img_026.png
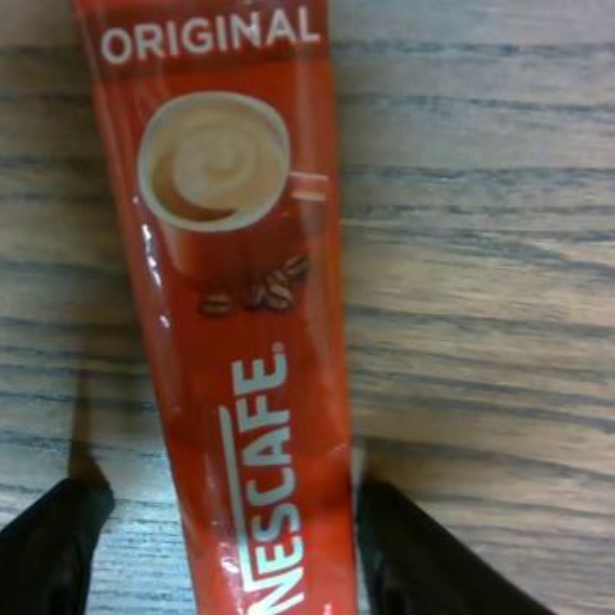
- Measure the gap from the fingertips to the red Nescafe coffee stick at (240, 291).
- roughly 0.044 m
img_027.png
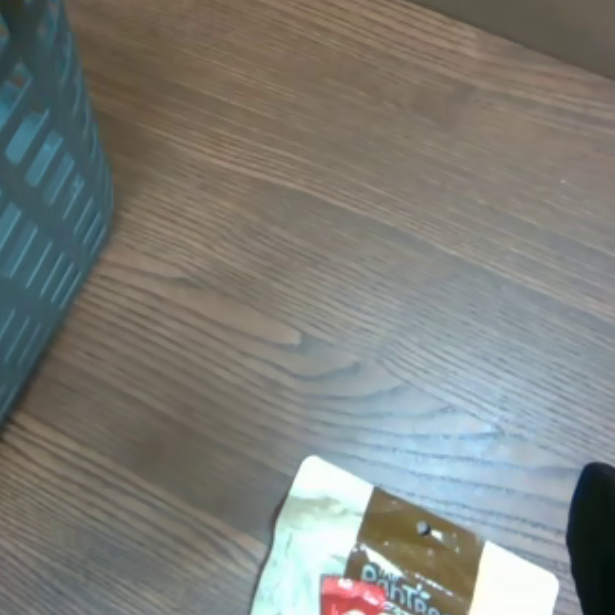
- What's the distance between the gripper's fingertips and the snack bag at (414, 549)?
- roughly 0.297 m
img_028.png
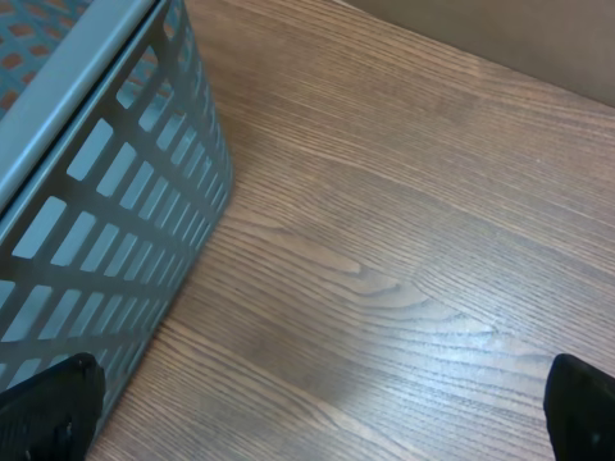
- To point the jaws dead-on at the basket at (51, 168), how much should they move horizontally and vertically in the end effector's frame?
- 0.086 m left, 0.032 m up
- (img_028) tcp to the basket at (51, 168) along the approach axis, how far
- roughly 0.057 m
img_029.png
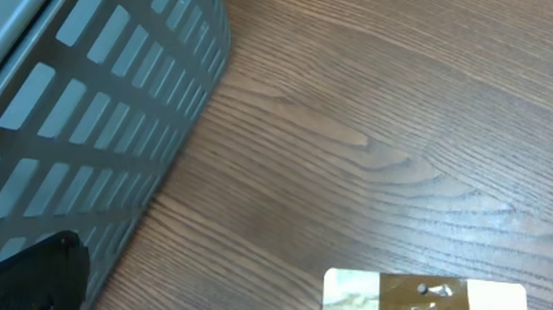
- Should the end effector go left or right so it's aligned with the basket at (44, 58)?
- left
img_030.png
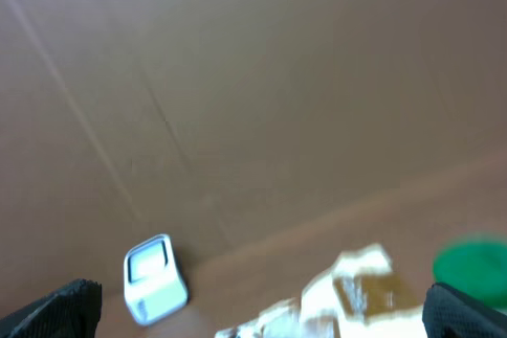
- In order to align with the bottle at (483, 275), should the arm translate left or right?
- right
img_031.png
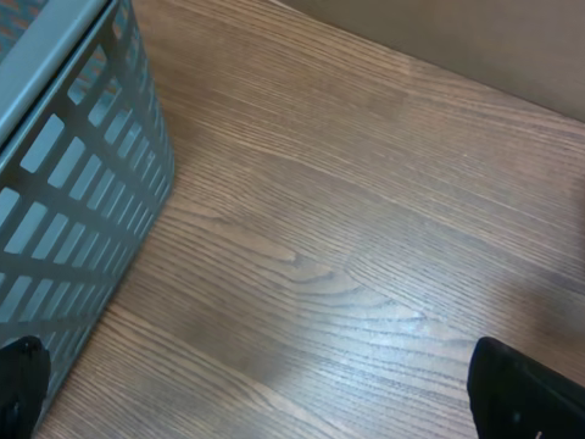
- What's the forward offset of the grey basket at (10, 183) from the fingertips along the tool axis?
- roughly 0.069 m
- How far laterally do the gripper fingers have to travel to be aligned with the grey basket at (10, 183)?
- 0.092 m left
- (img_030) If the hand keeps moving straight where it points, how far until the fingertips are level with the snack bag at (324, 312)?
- roughly 0.159 m
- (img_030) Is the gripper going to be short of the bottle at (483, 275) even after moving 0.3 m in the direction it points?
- no
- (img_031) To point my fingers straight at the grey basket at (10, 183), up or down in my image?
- up
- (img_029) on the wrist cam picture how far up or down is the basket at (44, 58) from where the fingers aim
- 0.019 m up
